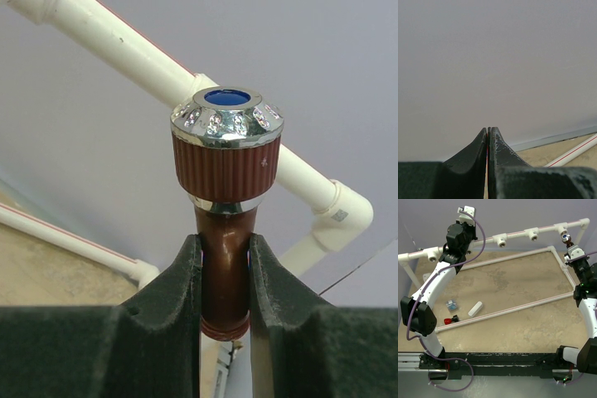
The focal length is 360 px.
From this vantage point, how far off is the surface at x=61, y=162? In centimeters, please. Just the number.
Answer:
55.9
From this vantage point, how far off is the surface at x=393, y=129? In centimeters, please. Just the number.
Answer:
44.6
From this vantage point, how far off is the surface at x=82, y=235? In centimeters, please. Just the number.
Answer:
62.1
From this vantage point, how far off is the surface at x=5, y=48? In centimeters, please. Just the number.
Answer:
48.9
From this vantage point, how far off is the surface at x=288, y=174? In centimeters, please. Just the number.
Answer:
24.7
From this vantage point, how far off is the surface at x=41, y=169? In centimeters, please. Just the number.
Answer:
57.2
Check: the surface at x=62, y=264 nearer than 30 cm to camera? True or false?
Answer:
false
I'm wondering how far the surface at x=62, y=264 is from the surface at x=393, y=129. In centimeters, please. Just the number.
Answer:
50.1
